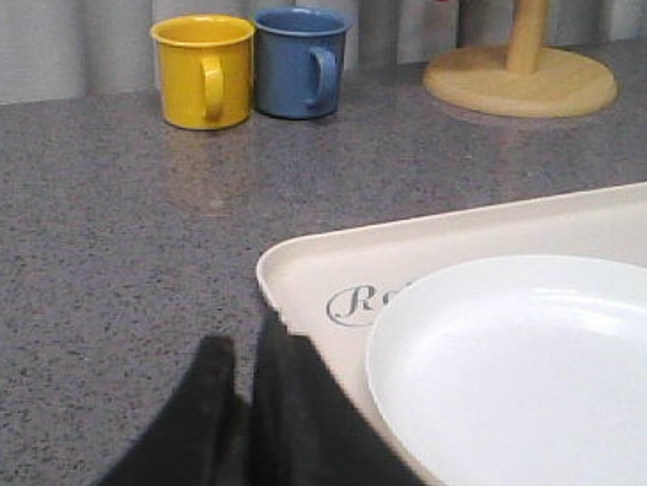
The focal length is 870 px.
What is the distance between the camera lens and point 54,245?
0.475 meters

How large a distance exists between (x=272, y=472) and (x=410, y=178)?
1.552 ft

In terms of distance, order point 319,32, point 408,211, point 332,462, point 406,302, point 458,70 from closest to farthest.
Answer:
point 332,462, point 406,302, point 408,211, point 319,32, point 458,70

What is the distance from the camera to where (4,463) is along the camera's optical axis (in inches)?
12.93

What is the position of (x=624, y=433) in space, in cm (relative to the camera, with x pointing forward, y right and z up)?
(35.1, 11.5, -7.3)

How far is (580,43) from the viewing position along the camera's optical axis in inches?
32.84

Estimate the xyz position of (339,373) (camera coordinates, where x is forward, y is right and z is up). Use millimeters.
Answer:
(388, 7, -57)

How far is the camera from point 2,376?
373 millimetres

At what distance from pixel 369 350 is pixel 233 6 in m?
0.424

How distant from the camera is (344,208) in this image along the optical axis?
1.716 feet

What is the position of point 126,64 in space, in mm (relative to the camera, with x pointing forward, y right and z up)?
(699, -161, 146)

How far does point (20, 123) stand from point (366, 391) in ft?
1.285

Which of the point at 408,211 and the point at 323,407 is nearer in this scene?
the point at 323,407

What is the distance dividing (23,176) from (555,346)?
346 millimetres

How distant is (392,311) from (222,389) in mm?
291

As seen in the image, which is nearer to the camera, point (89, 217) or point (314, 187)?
point (89, 217)

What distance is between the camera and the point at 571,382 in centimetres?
37.9

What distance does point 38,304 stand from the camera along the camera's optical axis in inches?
16.66

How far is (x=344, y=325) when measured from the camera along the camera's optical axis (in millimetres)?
411

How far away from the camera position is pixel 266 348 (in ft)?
0.403

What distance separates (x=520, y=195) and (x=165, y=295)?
0.773 feet

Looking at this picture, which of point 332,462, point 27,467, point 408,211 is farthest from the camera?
point 408,211

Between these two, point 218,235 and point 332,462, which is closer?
point 332,462
